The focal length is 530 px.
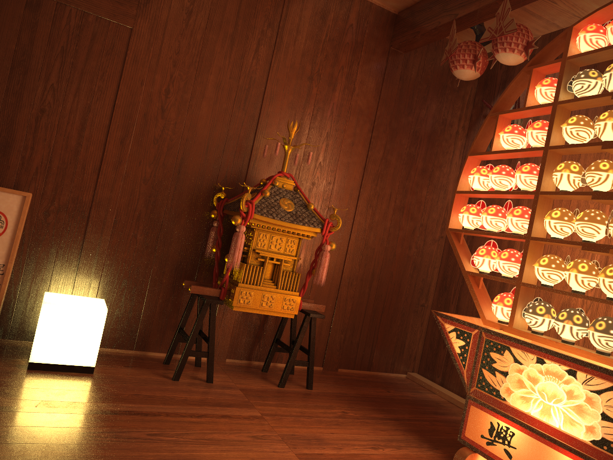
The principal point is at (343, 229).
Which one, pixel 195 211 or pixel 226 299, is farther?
pixel 195 211

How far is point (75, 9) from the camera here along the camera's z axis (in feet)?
9.18

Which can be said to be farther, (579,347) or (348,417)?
(348,417)

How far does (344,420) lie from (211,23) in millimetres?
2359

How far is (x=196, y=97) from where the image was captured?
3117mm

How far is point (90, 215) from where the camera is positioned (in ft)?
9.49

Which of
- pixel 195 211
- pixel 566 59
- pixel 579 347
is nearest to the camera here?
pixel 579 347

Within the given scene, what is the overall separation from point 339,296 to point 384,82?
152cm

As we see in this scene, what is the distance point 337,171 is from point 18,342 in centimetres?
210

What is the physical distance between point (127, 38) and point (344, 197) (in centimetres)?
162

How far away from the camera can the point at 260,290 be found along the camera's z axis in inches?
112

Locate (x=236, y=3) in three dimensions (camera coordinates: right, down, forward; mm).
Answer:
(-643, -1361, 3187)

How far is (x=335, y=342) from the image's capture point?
3650 millimetres

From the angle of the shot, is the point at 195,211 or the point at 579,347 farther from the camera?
the point at 195,211

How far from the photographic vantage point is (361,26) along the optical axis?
11.8 feet

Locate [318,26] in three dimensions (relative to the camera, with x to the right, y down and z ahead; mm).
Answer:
(-161, -1321, 3440)

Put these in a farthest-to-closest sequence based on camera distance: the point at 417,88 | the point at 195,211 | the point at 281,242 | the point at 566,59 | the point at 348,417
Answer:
1. the point at 417,88
2. the point at 195,211
3. the point at 281,242
4. the point at 348,417
5. the point at 566,59

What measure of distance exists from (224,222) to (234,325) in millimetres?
650

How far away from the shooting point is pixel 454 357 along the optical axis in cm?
261

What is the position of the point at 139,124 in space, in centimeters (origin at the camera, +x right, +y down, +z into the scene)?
(-115, -59, 298)

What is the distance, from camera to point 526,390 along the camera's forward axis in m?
2.20

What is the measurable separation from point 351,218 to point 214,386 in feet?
4.79

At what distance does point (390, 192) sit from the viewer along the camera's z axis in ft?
12.4
